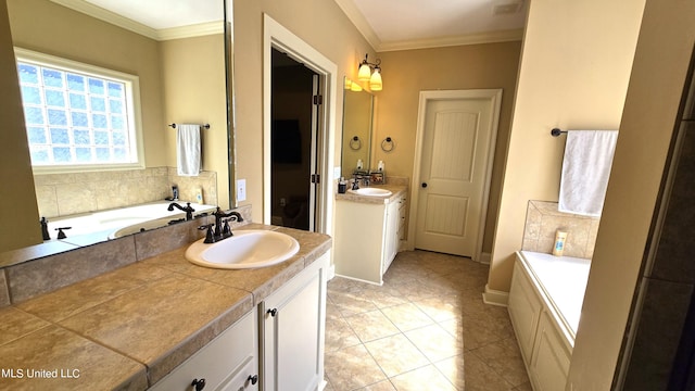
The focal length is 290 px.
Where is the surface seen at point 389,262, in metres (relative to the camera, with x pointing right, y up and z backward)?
(0.47, -0.74, -3.20)

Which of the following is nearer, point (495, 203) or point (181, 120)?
point (181, 120)

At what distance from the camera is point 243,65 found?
1.57 meters

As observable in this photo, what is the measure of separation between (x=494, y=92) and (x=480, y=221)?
1.53 m

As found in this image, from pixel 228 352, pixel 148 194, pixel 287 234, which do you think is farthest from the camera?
pixel 287 234

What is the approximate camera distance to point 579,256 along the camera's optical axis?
234cm

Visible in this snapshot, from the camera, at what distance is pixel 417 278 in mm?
3113

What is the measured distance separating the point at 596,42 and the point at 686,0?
214 centimetres

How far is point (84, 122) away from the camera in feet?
3.16

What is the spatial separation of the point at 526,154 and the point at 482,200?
4.17ft

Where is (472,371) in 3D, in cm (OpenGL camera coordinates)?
(79, -112, -182)

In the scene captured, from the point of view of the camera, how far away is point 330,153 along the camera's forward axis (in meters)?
2.66

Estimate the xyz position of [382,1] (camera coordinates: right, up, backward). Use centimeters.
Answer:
(32, 177, -262)

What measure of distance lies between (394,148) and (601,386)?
3.35 meters

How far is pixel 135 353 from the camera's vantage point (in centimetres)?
63

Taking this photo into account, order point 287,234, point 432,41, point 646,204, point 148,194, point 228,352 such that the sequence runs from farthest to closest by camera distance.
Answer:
point 432,41 > point 287,234 > point 148,194 > point 228,352 > point 646,204

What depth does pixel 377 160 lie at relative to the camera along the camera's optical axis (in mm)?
3910

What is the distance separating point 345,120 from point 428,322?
6.69ft

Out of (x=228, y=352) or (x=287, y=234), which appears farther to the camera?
(x=287, y=234)

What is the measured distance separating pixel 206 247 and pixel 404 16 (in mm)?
2865

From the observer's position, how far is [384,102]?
3.76 metres

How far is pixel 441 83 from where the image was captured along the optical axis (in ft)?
11.5

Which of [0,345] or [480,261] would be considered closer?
[0,345]
